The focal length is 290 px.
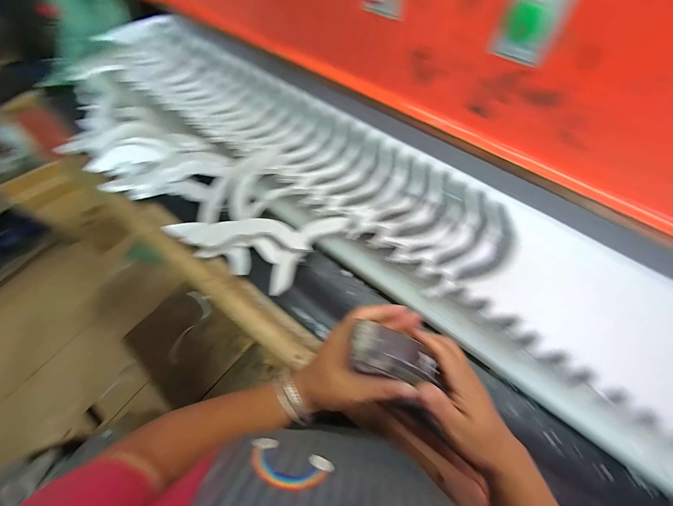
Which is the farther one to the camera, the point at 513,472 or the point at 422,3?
the point at 422,3

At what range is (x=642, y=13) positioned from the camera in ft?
0.96

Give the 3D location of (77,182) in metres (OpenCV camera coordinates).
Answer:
(-1.193, -0.326, 1.317)

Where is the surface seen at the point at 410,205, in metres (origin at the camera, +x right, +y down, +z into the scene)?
(0.138, -0.089, 0.539)

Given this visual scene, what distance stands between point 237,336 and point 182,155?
965 millimetres

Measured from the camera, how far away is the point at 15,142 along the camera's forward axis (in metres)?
1.28

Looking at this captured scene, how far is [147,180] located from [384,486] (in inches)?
25.14

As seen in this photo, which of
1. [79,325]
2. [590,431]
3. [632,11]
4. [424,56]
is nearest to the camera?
[632,11]

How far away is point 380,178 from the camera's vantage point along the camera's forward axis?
570 mm

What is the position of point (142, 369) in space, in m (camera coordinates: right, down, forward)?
(-0.902, 0.539, 1.329)

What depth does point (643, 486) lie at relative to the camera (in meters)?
0.39

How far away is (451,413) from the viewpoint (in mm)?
273

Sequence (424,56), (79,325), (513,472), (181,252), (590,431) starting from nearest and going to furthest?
(513,472) < (590,431) < (424,56) < (181,252) < (79,325)

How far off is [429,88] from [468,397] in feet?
1.62

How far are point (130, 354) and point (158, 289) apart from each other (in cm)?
33.7

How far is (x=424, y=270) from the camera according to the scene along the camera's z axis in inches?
19.02

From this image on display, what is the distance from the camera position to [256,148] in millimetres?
609

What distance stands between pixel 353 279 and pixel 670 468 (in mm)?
467

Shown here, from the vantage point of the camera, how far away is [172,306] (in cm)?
142.5

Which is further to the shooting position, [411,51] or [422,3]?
[411,51]

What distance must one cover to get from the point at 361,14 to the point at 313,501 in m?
0.64

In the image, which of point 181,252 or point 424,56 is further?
point 181,252

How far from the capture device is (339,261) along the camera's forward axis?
1.752 ft
